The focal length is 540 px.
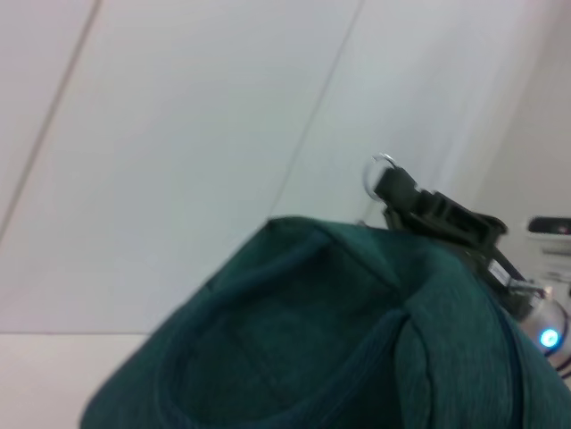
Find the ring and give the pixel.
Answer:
[380,167]

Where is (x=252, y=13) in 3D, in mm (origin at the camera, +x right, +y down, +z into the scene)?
(-29, -213, 572)

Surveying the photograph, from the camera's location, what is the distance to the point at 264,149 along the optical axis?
685mm

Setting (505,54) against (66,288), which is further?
(505,54)

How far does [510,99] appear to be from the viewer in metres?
1.47

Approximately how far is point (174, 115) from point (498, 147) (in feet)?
4.11

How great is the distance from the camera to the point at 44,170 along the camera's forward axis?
45.5 centimetres

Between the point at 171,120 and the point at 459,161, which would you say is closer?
the point at 171,120

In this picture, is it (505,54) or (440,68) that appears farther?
(505,54)

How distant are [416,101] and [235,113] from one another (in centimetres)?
48.7

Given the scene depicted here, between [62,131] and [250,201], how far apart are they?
0.964 ft

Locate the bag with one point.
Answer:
[339, 349]

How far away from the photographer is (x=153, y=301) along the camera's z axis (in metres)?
0.64

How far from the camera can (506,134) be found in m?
1.56

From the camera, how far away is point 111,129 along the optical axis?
0.49 meters

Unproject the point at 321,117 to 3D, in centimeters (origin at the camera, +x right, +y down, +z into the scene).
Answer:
(5.8, -13.9, 76.0)

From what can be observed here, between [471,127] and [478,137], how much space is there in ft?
0.29

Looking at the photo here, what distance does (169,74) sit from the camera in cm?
51.8

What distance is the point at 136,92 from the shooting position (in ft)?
1.63
